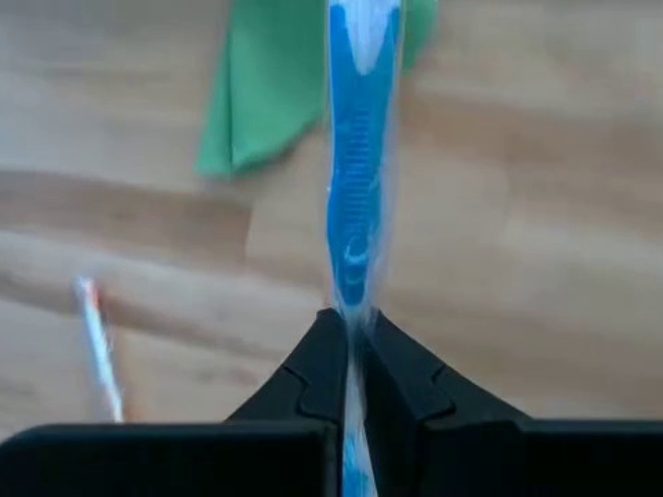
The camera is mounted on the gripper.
[INFO] sensor-to-blue toothbrush at (352,164) distance: 0.093 m.
[INFO] sensor-to-point (390,222) distance: 0.250 m.
[INFO] sensor-to-point (165,242) distance: 0.269 m.
[INFO] sensor-to-point (265,409) distance: 0.060 m.
